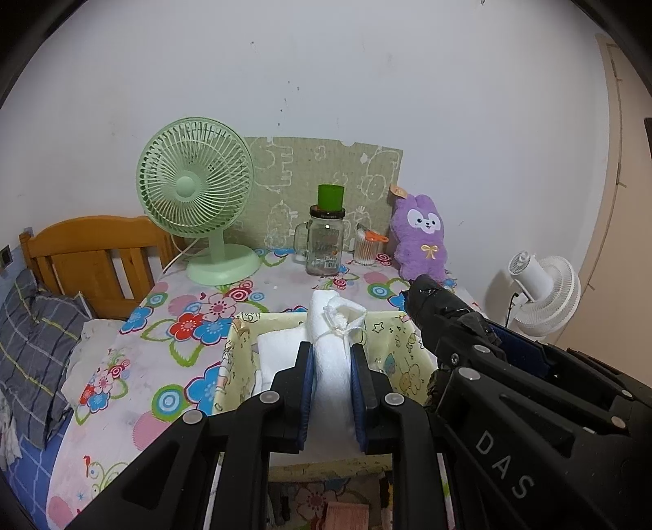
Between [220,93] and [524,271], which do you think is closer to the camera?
[220,93]

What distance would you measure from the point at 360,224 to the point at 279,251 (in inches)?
8.52

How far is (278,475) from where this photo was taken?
0.510 ft

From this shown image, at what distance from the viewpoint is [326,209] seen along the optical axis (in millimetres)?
475

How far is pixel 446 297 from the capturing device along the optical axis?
13.0cm

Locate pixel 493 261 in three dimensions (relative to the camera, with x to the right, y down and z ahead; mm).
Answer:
(571, -82, 734)

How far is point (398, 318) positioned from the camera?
28.4 cm

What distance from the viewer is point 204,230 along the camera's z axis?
405 mm

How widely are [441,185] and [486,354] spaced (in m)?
0.644

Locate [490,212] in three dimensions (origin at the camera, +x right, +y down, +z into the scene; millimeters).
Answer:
(506, -225, 641)

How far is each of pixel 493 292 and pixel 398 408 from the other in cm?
95.4

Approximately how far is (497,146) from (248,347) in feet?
2.620

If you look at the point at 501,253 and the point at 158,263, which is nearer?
the point at 158,263

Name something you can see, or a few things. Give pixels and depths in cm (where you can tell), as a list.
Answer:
- green desk fan [196, 196]: 34.0 cm
- black roll [431, 300]: 13.2 cm
- pale yellow fabric basket [401, 346]: 27.4 cm
- bed [37, 325]
- cotton-swab holder [366, 246]: 57.7 cm

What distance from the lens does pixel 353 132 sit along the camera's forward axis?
1.679ft

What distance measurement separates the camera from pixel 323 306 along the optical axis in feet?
0.412

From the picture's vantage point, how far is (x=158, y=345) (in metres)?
0.315
